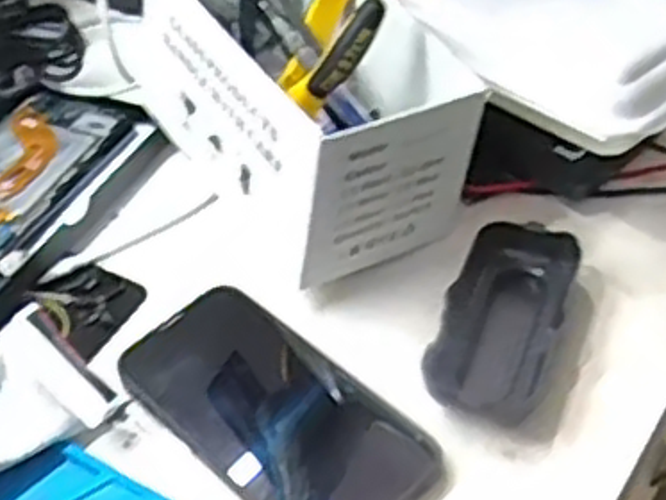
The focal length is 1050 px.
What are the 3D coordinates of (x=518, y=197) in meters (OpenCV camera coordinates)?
(0.100, -0.028, 0.566)

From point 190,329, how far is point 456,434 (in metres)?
0.401

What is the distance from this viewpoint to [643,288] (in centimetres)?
51.5

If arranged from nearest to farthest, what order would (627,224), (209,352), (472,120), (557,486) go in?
(557,486) → (472,120) → (627,224) → (209,352)

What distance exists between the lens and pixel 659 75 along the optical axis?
49.1 cm

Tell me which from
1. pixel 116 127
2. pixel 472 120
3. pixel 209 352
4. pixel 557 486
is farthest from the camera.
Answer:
pixel 209 352

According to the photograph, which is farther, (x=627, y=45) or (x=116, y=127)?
(x=116, y=127)

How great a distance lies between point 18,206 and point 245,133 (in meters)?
0.143

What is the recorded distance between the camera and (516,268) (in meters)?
0.518

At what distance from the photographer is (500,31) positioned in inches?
21.00

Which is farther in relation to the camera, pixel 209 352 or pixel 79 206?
pixel 209 352

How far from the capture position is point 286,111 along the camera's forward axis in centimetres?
46.8

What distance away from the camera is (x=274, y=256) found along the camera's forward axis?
509 millimetres

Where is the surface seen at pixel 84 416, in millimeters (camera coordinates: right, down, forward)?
(-108, 73, 453)

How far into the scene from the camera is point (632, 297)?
509 millimetres

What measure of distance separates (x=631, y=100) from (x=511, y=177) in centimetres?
11.6

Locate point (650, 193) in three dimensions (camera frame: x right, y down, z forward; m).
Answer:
(0.168, -0.030, 0.554)

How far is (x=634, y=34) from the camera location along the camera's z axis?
1.743ft

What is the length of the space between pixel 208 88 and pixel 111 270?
0.365 ft

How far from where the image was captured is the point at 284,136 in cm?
47.5

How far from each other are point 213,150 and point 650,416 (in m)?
0.254

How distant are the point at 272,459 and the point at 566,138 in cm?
42.7

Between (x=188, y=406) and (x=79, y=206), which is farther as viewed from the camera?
(x=188, y=406)
